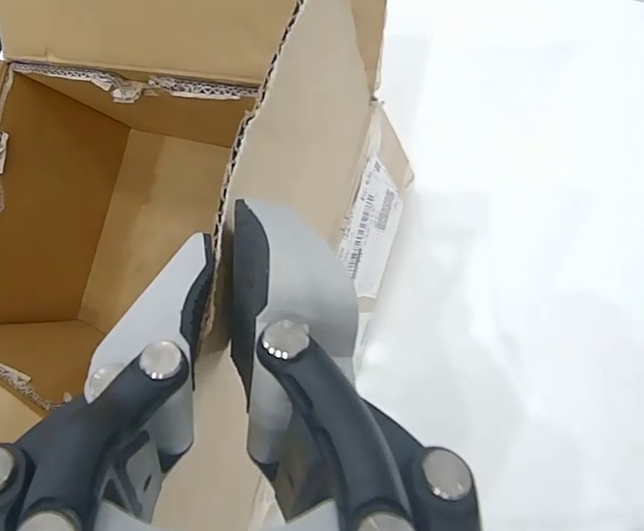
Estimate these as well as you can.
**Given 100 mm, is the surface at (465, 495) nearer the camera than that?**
Yes

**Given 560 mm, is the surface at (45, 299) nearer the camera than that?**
Yes

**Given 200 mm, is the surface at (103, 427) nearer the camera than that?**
Yes

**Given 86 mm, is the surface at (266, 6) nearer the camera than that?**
No

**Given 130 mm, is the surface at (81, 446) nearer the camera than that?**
Yes

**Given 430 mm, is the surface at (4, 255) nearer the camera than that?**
Yes

